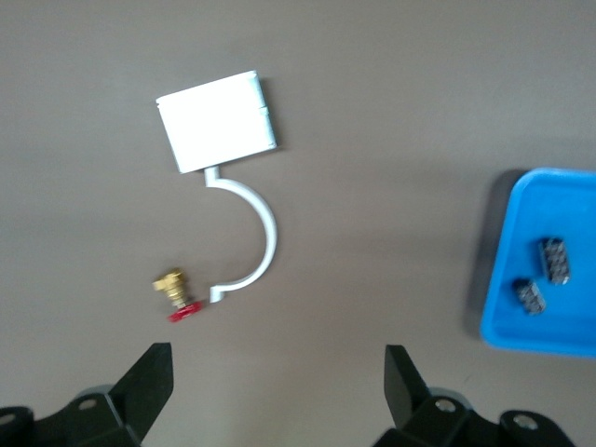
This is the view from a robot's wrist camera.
1. If I draw an arrow from the gripper to the curved white hook, does it point left or right?
Left
2. Suppose a haze effect is added that grows stronger toward the bottom of the picture; which of the brass fitting or the curved white hook looks hazier?
The brass fitting
3. Were the photo printed and hung upside down on a wall, which of the brass fitting or the curved white hook would be seen nearer the floor?
The curved white hook
4. Would the brass fitting mostly fit inside a crop of the image's left half?
Yes
5. Which side of the brass fitting would you tap to send it toward the middle of the picture, right or left?
Left
